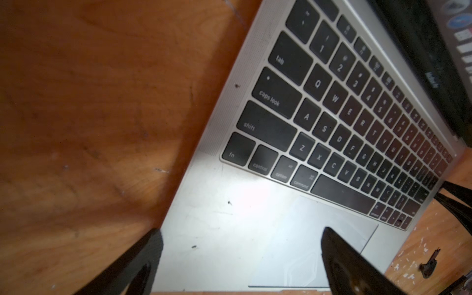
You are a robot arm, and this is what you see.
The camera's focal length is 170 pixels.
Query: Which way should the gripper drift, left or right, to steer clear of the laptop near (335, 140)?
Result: left
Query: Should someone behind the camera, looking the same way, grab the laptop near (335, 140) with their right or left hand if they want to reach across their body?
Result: left
